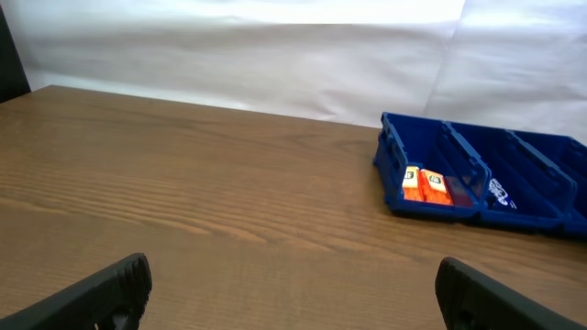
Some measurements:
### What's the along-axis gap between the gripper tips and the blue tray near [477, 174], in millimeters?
258 millimeters.

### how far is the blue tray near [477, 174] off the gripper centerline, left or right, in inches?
8 inches right.

